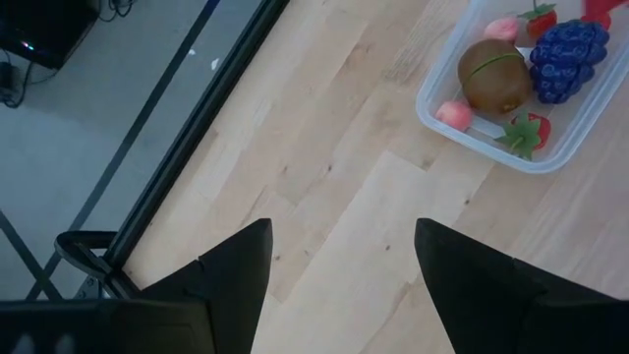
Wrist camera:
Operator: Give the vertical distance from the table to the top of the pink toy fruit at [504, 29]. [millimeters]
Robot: Its top is 28 millimetres up.
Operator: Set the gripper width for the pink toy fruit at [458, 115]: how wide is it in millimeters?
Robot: I'd put it at 29 millimetres.
